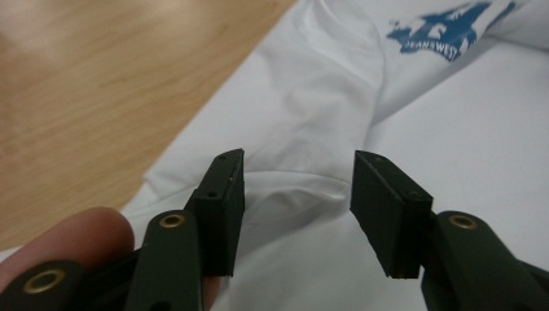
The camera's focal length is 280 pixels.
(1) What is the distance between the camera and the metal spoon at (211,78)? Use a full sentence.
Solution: The camera can't see the metal spoon from here.
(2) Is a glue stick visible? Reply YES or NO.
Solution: NO.
(3) How far is the shirt at (304,104) from the point at (501,230)? Use a full sentence.
Solution: The 3D distance between the shirt at (304,104) and the point at (501,230) comes to 0.098 m.
